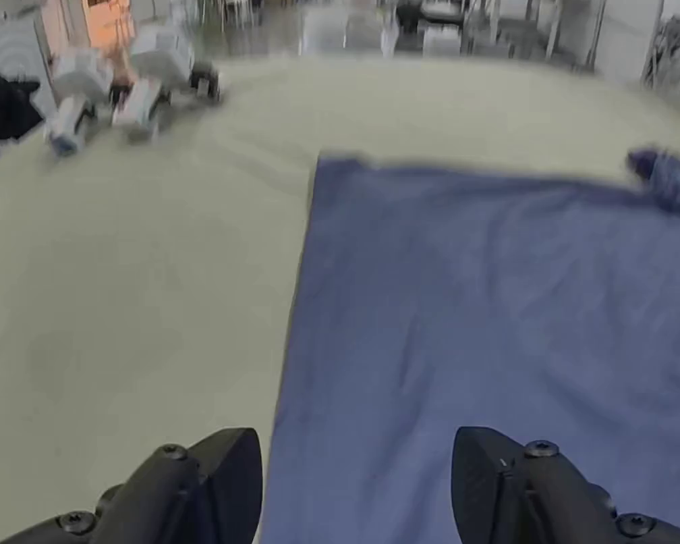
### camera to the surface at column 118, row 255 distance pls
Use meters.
0.37 m.

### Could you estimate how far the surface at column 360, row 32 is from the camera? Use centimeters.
370 cm.

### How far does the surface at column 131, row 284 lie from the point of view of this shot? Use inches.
13 in.

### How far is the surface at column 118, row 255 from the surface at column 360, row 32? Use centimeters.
427 cm.

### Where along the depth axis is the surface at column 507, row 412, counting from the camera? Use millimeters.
243 mm.

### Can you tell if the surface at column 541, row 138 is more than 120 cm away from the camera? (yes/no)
No.

